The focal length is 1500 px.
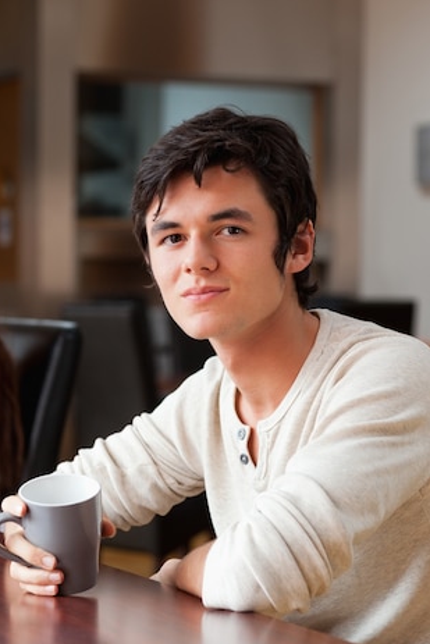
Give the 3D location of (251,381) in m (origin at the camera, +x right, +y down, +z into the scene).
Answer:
(0.04, 0.06, 1.61)

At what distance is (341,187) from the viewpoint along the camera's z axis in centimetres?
795

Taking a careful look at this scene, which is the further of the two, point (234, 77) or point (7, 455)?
point (234, 77)

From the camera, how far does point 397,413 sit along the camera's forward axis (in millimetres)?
1443

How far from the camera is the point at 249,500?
1.63 metres

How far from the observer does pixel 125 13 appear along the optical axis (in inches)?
294

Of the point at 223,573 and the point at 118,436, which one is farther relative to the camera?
the point at 118,436

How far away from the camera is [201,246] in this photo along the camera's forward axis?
1541mm

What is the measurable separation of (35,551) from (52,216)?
19.6ft

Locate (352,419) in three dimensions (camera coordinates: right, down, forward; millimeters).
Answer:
(132, 94, 1439)

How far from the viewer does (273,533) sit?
1.35 metres

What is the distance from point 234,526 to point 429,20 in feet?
19.7

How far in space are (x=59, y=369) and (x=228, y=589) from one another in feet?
4.32

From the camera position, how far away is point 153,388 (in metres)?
4.30

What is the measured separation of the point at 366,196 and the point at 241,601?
660 centimetres

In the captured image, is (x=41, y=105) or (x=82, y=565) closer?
(x=82, y=565)

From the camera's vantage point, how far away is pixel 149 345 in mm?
4296

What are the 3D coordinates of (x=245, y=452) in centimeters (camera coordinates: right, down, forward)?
(3, 14, 162)

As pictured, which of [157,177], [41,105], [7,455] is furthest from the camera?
[41,105]

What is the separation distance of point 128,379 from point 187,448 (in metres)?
2.56

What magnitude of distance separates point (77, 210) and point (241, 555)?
20.8 feet

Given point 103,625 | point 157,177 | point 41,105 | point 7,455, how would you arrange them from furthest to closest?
1. point 41,105
2. point 7,455
3. point 157,177
4. point 103,625

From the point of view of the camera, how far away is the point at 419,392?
4.82 feet
